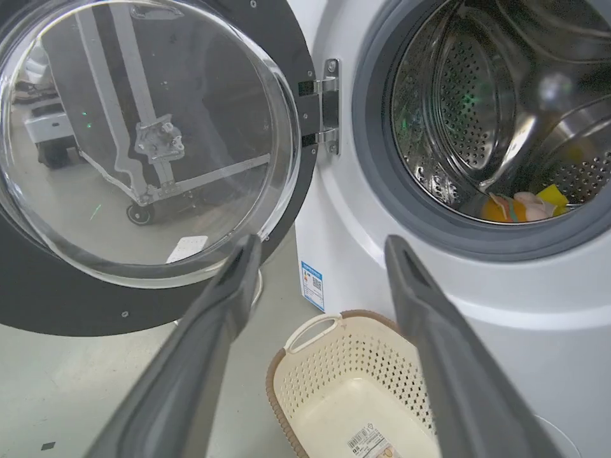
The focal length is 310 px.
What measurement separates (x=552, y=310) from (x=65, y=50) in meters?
0.582

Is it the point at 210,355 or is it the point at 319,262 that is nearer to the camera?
the point at 210,355

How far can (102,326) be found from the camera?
378mm

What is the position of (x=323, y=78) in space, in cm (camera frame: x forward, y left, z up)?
(47.0, -2.6, 22.9)

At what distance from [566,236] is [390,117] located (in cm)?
27.1

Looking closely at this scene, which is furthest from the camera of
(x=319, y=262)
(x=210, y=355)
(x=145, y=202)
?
(x=319, y=262)

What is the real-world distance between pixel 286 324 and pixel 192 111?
1.724 feet

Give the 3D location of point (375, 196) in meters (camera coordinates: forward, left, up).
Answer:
(0.488, -0.110, 0.052)

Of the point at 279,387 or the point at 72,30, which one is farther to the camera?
the point at 279,387

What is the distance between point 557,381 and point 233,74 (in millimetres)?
539

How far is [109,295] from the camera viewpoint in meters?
0.373

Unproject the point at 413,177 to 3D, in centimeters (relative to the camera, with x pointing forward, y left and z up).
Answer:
(49.5, -17.3, 8.3)

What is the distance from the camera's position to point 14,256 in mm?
312

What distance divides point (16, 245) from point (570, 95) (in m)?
0.850

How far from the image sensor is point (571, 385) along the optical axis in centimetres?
33.8

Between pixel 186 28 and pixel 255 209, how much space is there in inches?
9.36

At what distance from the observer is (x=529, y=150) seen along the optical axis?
62.3 cm

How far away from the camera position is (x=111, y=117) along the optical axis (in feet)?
1.088

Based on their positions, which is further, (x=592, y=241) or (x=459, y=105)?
(x=459, y=105)

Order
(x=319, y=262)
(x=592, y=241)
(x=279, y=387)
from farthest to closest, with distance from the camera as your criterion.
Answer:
1. (x=319, y=262)
2. (x=279, y=387)
3. (x=592, y=241)

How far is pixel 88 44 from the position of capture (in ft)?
0.990

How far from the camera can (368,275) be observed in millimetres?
544

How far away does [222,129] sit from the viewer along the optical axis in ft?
1.310
